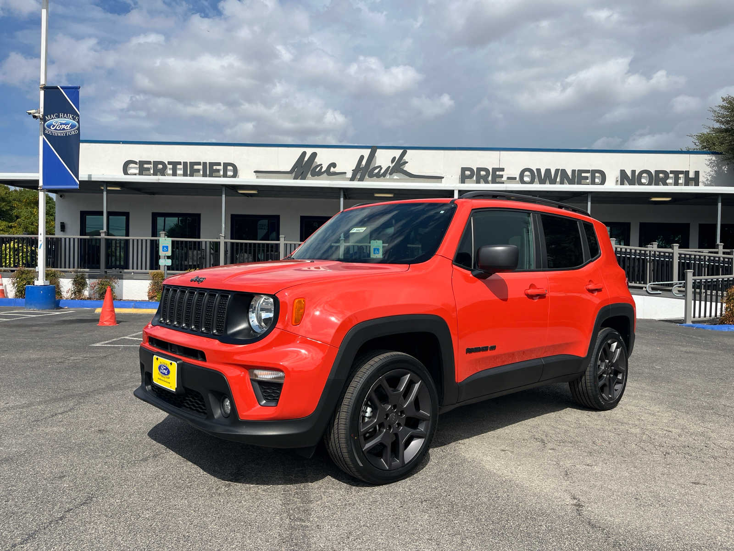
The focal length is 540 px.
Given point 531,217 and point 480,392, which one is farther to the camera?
point 531,217

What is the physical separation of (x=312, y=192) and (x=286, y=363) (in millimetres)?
15594

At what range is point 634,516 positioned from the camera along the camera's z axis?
9.29 feet

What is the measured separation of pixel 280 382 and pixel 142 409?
2414 millimetres

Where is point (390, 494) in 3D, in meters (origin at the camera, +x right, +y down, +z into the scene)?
(0.13, 1.24, 3.06)

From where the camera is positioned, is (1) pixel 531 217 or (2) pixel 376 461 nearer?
(2) pixel 376 461

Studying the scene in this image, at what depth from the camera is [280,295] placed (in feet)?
9.43

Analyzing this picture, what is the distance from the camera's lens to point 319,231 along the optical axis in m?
4.82

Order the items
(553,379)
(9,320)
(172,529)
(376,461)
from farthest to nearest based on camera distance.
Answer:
(9,320) → (553,379) → (376,461) → (172,529)

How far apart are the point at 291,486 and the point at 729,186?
2087 centimetres

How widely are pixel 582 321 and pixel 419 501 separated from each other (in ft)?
7.50

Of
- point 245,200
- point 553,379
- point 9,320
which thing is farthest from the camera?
point 245,200

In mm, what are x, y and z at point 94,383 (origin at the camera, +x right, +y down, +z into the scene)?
(-2771, 1093, 5492)

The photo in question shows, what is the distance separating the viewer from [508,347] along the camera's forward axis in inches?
149

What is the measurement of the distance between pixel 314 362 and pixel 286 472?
0.96 meters

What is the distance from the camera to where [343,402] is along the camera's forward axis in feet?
9.78

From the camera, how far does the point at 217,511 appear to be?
280cm

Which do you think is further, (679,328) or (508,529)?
(679,328)

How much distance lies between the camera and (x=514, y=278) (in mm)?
3908

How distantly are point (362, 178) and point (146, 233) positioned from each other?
8336mm

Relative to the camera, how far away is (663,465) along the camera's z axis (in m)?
3.56

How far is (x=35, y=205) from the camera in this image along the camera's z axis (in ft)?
191

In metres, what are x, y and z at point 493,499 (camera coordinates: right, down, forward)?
(0.71, 1.24, 3.01)
